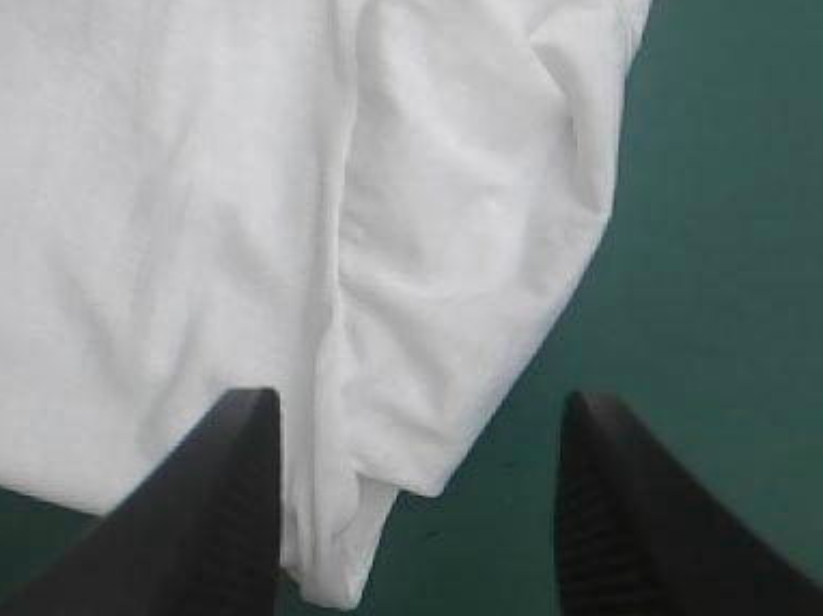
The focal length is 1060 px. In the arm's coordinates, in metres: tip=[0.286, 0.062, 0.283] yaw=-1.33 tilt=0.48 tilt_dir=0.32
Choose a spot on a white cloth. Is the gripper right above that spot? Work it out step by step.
White cloth: pixel (173, 59)
Spot straight below the gripper: (434, 375)
Offset right in the image ≈ -0.085 m
Offset up in the image ≈ 0.095 m
Image right, in the arm's axes = (cos(yaw), sin(yaw)) = (cos(-1.33), sin(-1.33)) = (0.238, -0.971)
Image up, in the arm's axes = (-sin(yaw), cos(yaw)) = (0.971, 0.238)
Move = offset right × image right + offset up × image up = -0.085 × (0.238, -0.971) + 0.095 × (0.971, 0.238) = (0.072, 0.105) m
Goal = tip + move = (0.286, 0.062) + (0.072, 0.105) = (0.358, 0.167) m
Distance to move = √(0.072² + 0.105²) = 0.127 m
Lined up (within 0.02 m)? 0.127 ≥ 0.02, so no
